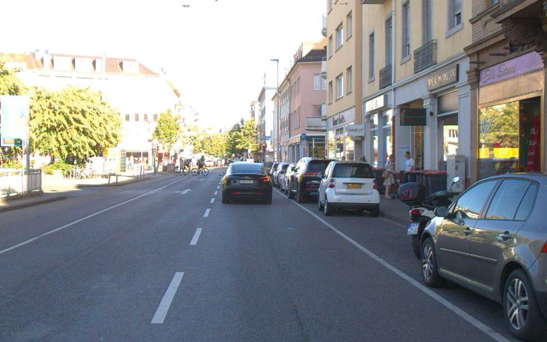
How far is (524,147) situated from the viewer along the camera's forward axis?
56.1 feet

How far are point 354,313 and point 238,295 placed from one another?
1.45 m

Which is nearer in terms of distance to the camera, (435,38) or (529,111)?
(529,111)

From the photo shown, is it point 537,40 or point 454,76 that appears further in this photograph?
point 454,76

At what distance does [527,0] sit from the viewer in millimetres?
13133

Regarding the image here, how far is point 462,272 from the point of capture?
7532mm

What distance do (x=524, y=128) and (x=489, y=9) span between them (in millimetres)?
3218

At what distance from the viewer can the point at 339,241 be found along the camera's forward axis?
12.8 meters

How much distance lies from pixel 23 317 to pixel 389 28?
85.8 ft

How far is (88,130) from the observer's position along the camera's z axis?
5029 centimetres

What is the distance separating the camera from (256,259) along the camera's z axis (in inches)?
401

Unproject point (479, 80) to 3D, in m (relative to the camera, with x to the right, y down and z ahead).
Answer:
(5.83, -2.44, 18.63)

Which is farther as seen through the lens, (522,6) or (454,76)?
(454,76)

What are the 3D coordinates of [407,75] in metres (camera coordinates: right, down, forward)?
(5.39, -3.66, 26.30)

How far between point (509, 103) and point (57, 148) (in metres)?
38.0

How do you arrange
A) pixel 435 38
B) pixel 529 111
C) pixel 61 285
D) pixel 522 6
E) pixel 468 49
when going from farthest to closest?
pixel 435 38 > pixel 468 49 > pixel 529 111 > pixel 522 6 > pixel 61 285

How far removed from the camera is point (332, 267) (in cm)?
966

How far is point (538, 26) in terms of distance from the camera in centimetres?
1416

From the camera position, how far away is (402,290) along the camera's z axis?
7983 mm

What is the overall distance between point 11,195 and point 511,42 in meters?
18.0

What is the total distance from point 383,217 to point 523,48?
5.87m

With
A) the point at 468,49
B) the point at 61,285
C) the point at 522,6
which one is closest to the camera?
the point at 61,285

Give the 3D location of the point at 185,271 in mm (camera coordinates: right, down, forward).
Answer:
(-1219, 1316, 8954)
